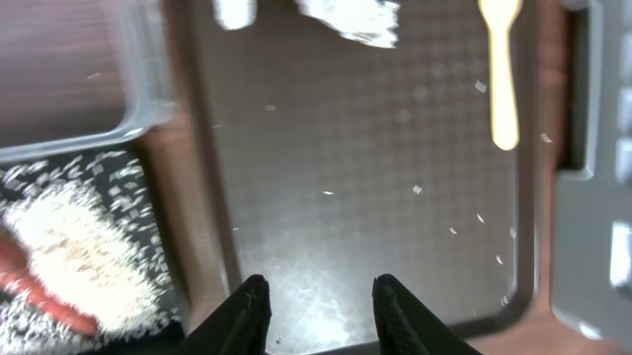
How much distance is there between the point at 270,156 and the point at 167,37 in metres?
0.118

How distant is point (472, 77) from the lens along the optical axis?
0.929 feet

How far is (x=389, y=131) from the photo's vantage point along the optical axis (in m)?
0.282

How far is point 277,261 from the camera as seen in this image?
0.290m

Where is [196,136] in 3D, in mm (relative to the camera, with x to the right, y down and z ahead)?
(-99, -34, 261)

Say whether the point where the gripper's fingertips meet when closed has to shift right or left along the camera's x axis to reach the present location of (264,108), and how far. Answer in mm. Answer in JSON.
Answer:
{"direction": "left", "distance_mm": 44}

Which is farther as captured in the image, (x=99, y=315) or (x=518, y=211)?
(x=518, y=211)

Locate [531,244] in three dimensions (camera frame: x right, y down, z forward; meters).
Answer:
(0.215, 0.067, 0.320)

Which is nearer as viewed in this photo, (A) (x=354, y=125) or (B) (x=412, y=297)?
(B) (x=412, y=297)

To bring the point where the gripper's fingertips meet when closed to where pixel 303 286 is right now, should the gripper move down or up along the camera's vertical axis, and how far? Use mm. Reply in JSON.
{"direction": "down", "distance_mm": 67}

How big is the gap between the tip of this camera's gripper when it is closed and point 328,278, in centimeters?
21.3

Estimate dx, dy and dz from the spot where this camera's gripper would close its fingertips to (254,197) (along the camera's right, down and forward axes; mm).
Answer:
(-54, -17, 181)

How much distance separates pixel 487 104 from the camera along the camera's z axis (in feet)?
0.950

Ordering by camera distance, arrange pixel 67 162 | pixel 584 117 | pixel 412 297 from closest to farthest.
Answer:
pixel 412 297 → pixel 67 162 → pixel 584 117

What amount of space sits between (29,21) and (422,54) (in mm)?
302

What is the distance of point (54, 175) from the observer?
250 millimetres

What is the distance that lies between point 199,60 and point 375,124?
15.3 cm

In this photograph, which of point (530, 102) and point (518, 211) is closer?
point (530, 102)

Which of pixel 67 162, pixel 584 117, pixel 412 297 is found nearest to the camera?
pixel 412 297

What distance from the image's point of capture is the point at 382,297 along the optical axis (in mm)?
84

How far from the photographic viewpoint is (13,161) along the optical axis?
0.244m

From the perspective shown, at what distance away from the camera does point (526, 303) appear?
32.5 cm

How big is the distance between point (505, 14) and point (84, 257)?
40.7 centimetres

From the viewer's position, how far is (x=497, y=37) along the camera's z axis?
0.910ft

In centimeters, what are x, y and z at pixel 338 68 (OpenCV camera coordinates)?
(1.7, -9.1, 26.7)

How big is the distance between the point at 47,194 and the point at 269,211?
6.88 inches

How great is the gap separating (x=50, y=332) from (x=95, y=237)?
0.096 meters
